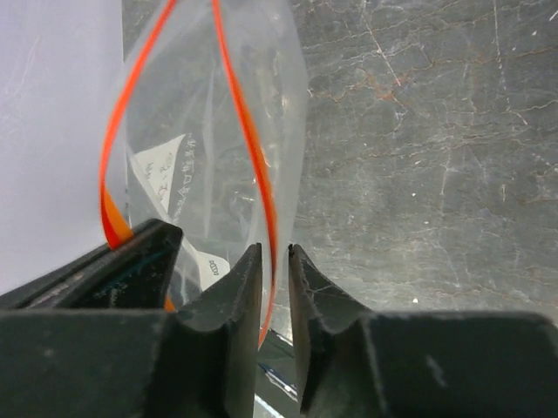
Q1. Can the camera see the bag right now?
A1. yep

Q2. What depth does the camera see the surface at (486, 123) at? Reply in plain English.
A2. The distance between the lens and the surface at (486, 123) is 24.7 centimetres.

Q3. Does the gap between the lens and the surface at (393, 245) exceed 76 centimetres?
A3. nope

